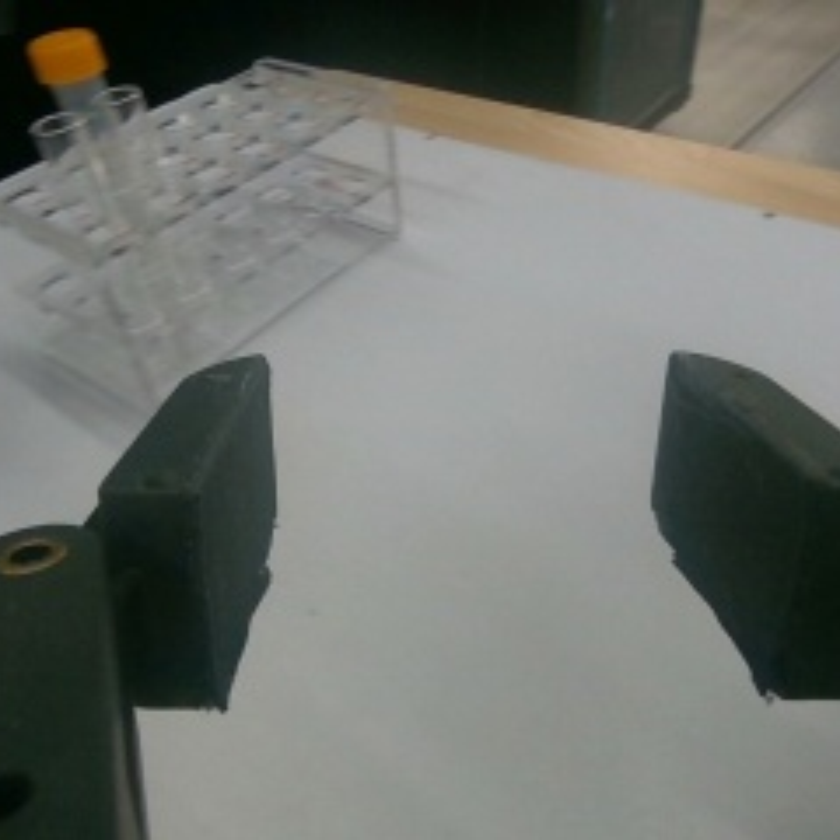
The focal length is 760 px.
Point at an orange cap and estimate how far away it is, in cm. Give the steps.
Location: (64, 54)
Endpoints: (33, 68), (99, 46)
Apparent size = √((99 − 33)² + (68 − 46)²) = 70 px
True size ≈ 2.2 cm
Distance from the camera = focal length × true size / apparent size = 760 × 2.2 / 70 = 23.9 cm
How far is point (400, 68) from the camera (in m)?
1.333
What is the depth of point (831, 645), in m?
0.078
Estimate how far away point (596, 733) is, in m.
0.190
